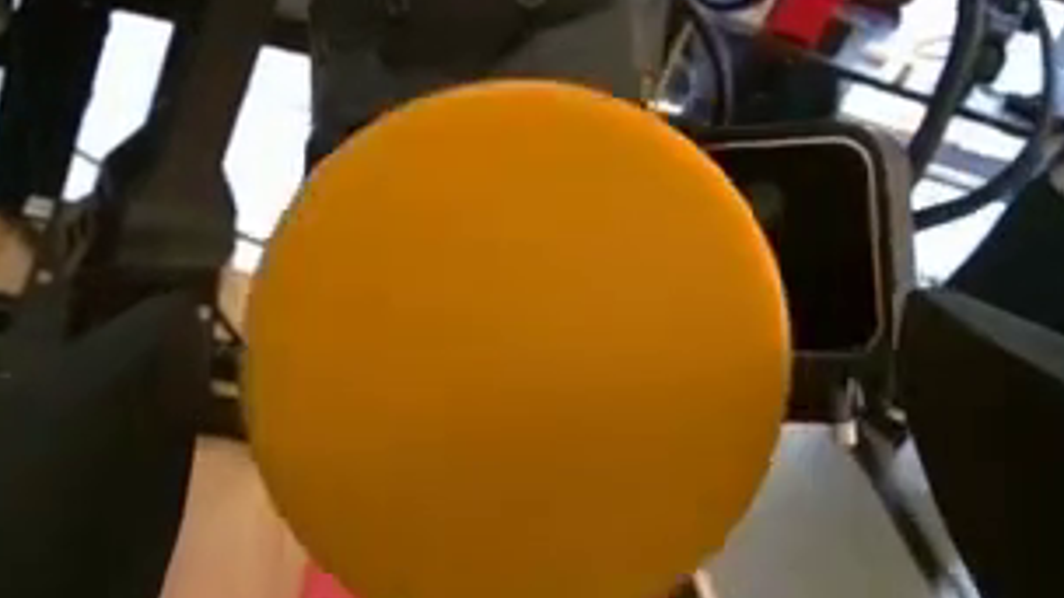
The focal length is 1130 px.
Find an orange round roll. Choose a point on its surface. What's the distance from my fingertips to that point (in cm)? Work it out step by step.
Where the fingertips would meet: at (574, 332), depth ≈ 10.9 cm
Orange round roll: at (519, 330), depth ≈ 8.9 cm
Ahead = object depth − fingertip depth = 8.9 − 10.9 = -2.0 cm
Right of the fingertips ≈ -0.6 cm
Down from the fingertips ≈ -0.4 cm
Total distance = √(ahead² + right² + down²) = √((-2.0)² + (-0.6)² + (-0.4)²) = 2.1 cm
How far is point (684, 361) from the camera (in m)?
0.087
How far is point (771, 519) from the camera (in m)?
2.367
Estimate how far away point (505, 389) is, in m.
0.089
